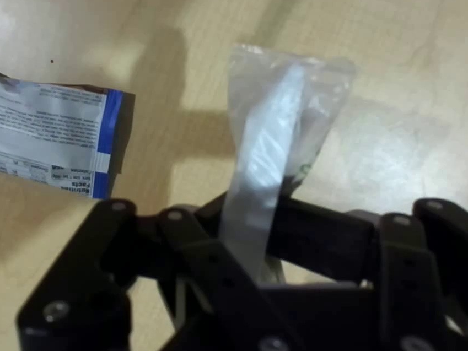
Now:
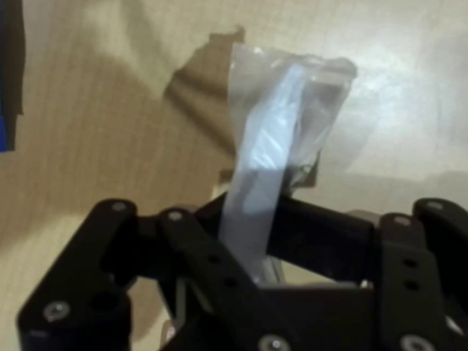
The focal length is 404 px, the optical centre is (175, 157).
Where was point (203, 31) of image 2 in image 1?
hidden
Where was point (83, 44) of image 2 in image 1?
[171, 130]
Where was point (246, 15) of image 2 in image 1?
hidden
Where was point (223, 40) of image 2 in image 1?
hidden
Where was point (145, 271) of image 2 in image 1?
on the gripper
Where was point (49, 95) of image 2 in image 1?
[142, 162]
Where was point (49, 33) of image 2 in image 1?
[149, 121]
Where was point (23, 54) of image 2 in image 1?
[129, 133]
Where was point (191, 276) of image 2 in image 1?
on the gripper
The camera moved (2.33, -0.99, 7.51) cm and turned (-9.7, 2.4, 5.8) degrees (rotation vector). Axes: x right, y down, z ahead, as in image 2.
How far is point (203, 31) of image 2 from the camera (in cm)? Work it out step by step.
Match in image 1: hidden, so can't triangulate
Estimated depth: about 17.5 cm
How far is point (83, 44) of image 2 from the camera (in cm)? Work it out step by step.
Match in image 1: (171, 130)
Lens distortion: small
With the camera's turn undone = (171, 130) rotated by (9.7, -2.4, -5.8) degrees = (147, 61)
Parallax in x = 147 - 83 = 64 px
Pixels from centre = 147 - 175 = -28 px
Depth = (focal length * move right - pixels from centre * move ahead) / parallax = (404 * 2.33 - (-28) * 7.51) / 64 = (941.32 - (-210.28)) / 64 = 1151.6 / 64 = 18.0 cm
